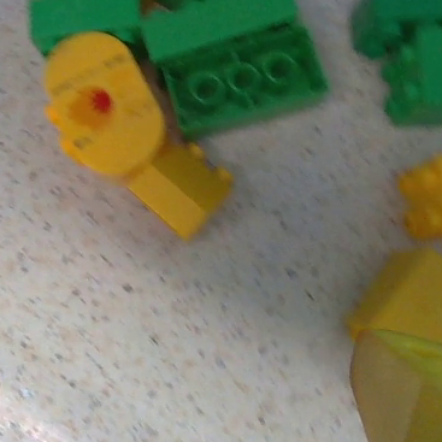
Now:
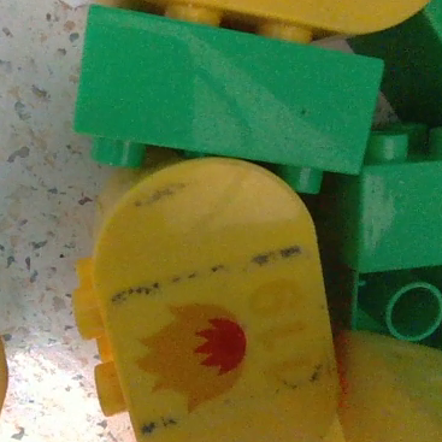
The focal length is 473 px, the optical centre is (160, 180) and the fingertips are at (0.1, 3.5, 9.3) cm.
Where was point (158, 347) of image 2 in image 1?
[75, 108]
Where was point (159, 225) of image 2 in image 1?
[64, 60]
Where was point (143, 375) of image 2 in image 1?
[71, 121]
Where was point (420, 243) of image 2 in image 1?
[175, 42]
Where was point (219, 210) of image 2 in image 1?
[85, 48]
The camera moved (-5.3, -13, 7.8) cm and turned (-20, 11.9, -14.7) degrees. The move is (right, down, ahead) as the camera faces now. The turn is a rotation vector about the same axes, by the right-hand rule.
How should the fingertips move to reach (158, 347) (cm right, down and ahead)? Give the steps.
In image 1: (75, 108)
Lens distortion: small
Without the rotation = (75, 108) rotated by (20, -11.9, 14.7) degrees = (-2, -127)
Parallax in y = -127 - 347 = -474 px
Pixels from centre = -127 - 180 = -307 px
Depth = (focal length * move down - pixels from centre * move ahead) / parallax = (473 * (-13) - (-307) * 7.8) / (-474) = (-6149 - (-2394.6)) / (-474) = -3754.4 / (-474) = 7.9 cm
Right of the camera = (x - centre x) * depth / focal length = (158 - 160) * 7.9 / 473 = 0.0 cm
Down from the camera = (y - centre y) * depth / focal length = (347 - 180) * 7.9 / 473 = 2.8 cm
From the fingertips = (right, down, depth) - fingertips = (0.0, 2.8, 7.9) - (0.1, 3.5, 9.3) = (-0.1, -0.7, -1.4) cm
Between the fingers? maybe
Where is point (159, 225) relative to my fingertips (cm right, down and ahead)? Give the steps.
In image 1: (64, 60)
Lens distortion: small
Without the rotation = (64, 60) rotated by (20, -11.9, 14.7) degrees = (-5, -200)
Parallax in y = -200 - 225 = -425 px
Pixels from centre = -200 - 180 = -380 px
Depth = (focal length * move down - pixels from centre * move ahead) / parallax = (473 * (-13) - (-380) * 7.8) / (-425) = (-6149 - (-2964)) / (-425) = -3185 / (-425) = 7.5 cm
Right of the camera = (x - centre x) * depth / focal length = (159 - 160) * 7.5 / 473 = 0.0 cm
Down from the camera = (y - centre y) * depth / focal length = (225 - 180) * 7.5 / 473 = 0.7 cm
From the fingertips = (right, down, depth) - fingertips = (0.0, 0.7, 7.5) - (0.1, 3.5, 9.3) = (-0.1, -2.8, -1.8) cm
Between the fingers? no
